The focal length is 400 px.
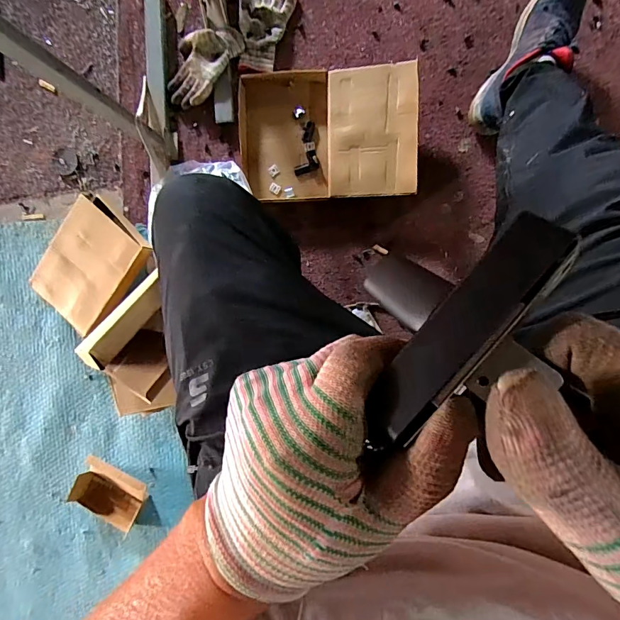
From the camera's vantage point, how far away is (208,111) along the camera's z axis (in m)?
0.87

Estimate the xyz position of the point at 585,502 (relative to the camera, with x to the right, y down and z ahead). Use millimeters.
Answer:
(81, 57, 116)

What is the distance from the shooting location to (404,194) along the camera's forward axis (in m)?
0.80

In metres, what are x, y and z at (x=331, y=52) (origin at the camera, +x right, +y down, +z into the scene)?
(0.046, -0.553, 0.848)

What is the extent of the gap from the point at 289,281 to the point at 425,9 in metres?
0.78

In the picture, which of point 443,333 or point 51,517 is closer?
point 443,333

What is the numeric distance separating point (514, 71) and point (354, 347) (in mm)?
783

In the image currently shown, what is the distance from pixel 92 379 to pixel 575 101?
1.09 metres

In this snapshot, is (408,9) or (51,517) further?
(51,517)

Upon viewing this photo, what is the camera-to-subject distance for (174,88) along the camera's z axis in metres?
0.87

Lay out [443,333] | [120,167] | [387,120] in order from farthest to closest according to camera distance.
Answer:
[120,167] > [387,120] > [443,333]

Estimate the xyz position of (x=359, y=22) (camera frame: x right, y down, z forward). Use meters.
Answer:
(0.105, -0.613, 0.842)

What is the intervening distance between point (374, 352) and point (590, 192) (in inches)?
15.57

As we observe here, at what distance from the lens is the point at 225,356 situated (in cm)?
36.7

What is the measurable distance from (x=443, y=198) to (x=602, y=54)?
1.333 feet

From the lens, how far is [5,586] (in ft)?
3.42

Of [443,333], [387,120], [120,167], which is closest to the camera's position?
[443,333]

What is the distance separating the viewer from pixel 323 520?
0.489 ft

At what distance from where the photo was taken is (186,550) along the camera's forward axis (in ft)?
0.65

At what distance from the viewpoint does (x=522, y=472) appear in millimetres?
121

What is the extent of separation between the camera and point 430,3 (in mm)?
820

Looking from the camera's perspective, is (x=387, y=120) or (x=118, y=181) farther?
(x=118, y=181)

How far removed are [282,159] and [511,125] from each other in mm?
447
